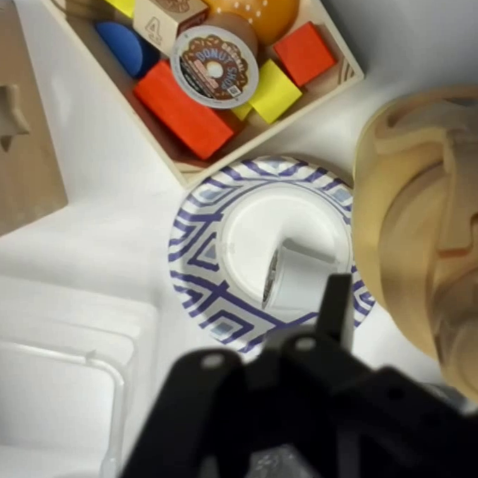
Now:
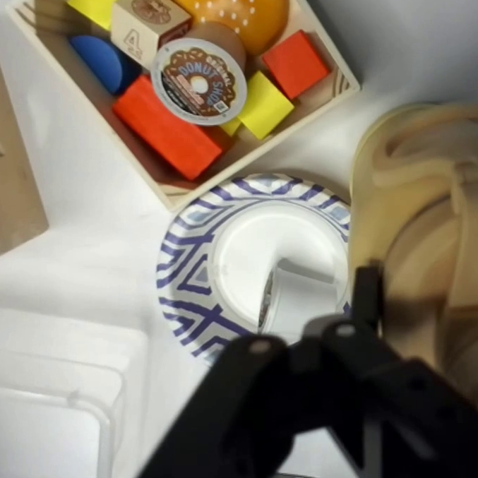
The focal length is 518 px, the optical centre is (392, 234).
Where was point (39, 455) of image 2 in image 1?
[51, 420]
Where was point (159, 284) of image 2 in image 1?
[170, 258]
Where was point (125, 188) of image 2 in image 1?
[140, 167]
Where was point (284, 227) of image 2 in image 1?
[289, 208]
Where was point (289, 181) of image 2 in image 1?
[295, 164]
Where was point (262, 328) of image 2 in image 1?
[266, 303]
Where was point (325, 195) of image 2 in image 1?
[329, 178]
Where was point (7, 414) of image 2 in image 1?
[22, 380]
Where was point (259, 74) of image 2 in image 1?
[270, 62]
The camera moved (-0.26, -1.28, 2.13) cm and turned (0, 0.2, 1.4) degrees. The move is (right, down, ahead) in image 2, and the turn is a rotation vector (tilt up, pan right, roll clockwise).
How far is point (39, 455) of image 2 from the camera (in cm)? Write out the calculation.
Match in image 1: (51, 420)
Lens distortion: small
With the camera's turn undone = (51, 420) rotated by (0, -0.2, -1.4) degrees = (53, 429)
Shift in y = 429 − 455 = -26 px
Pixels from centre = 429 − 234 = 195 px
Depth = (focal length × move down − pixels from centre × move ahead) / shift = (518 × (-1.28) − 195 × 2.13) / (-26) = (-663.04 − 415.35) / (-26) = -1078.39 / (-26) = 41.5 cm
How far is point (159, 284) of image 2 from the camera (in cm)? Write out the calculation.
Match in image 1: (170, 258)
Lens distortion: small
With the camera's turn undone = (170, 258) rotated by (0, -0.2, -1.4) degrees = (169, 263)
Shift in y = 263 − 284 = -21 px
Pixels from centre = 263 − 234 = 29 px
Depth = (focal length × move down − pixels from centre × move ahead) / shift = (518 × (-1.28) − 29 × 2.13) / (-21) = (-663.04 − 61.77) / (-21) = -724.81 / (-21) = 34.5 cm
